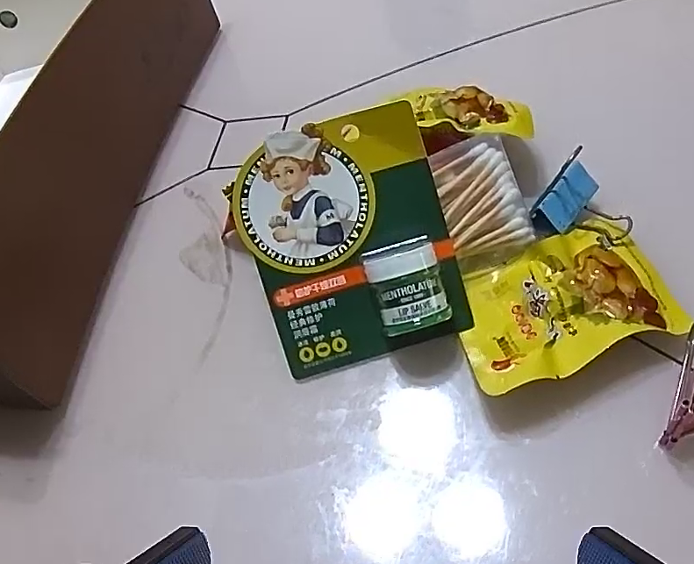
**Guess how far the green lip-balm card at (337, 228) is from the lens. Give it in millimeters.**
305mm.

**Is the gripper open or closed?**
The gripper is open.

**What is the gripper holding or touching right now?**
The gripper is not holding or touching anything.

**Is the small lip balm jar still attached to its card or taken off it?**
Still attached to the card

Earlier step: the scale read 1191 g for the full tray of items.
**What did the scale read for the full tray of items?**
The scale read 1191 g.

